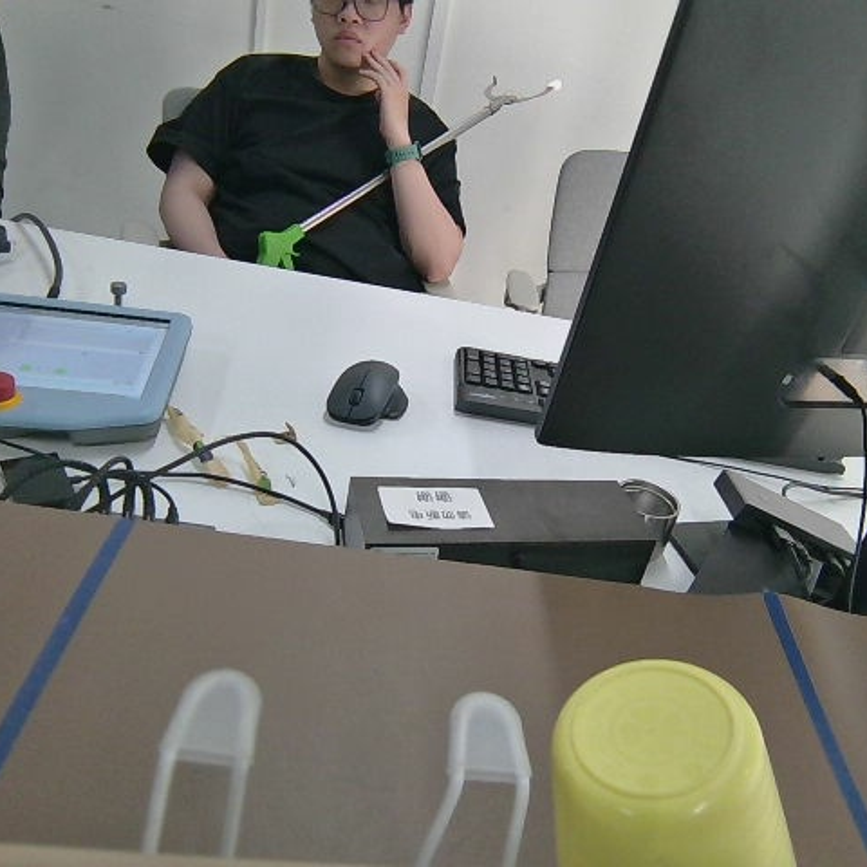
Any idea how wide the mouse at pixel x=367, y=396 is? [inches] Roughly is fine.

About 3 in.

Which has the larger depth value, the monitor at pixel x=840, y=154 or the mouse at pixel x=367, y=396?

The mouse.

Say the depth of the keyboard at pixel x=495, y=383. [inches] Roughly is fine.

About 36 in.

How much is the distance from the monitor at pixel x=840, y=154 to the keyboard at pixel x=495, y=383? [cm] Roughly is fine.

About 47 cm.

